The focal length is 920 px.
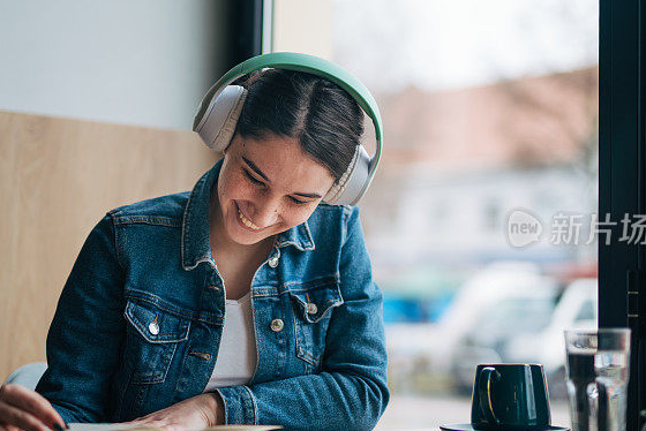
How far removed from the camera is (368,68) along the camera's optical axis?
2.80 metres

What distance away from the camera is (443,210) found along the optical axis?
3028 millimetres

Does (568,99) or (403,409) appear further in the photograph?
(403,409)

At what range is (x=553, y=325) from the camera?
213 cm

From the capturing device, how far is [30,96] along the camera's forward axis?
2.49m

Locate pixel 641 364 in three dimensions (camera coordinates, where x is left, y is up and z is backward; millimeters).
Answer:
(-546, -256, -1577)

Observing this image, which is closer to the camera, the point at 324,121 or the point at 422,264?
the point at 324,121

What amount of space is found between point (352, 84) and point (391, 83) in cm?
125

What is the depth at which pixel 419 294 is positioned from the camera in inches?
127

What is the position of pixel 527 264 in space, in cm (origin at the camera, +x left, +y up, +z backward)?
(-46, -11, -209)

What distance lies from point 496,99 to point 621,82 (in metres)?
0.65

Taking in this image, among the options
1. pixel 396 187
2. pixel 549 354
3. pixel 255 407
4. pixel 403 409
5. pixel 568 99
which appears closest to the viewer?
pixel 255 407

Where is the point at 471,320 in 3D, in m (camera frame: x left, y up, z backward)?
(-0.47, -0.33, -2.90)

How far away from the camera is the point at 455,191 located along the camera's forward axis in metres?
2.95

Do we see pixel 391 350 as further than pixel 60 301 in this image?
Yes

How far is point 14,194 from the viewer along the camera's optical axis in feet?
7.61

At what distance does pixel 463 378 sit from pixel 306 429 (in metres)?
1.46

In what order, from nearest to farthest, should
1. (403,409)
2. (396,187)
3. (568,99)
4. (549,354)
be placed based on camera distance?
(568,99), (549,354), (403,409), (396,187)

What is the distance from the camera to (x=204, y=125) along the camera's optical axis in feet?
5.08

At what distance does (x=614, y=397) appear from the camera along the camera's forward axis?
124cm

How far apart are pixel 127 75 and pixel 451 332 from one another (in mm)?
1364

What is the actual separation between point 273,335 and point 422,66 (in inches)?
47.4

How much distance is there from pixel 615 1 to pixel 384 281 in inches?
54.7
